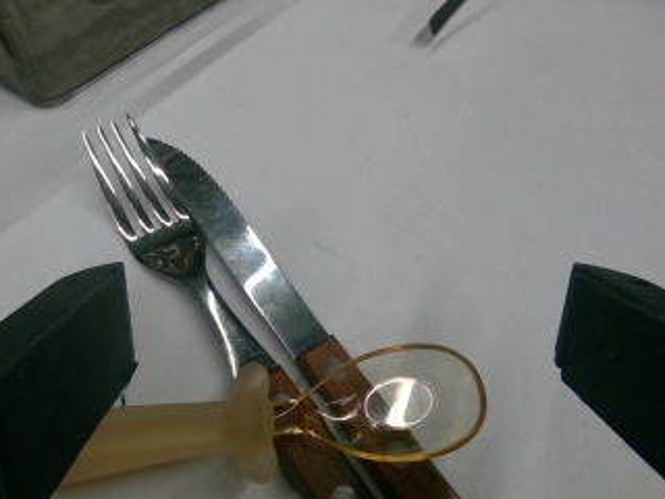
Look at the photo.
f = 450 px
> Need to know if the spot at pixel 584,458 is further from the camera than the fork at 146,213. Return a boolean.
False
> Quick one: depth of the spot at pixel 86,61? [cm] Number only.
18.5
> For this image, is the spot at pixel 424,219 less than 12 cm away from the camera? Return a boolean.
False
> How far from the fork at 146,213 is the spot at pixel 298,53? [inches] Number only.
5.0
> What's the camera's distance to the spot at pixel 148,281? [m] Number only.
0.142
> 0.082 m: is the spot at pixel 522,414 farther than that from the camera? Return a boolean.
True
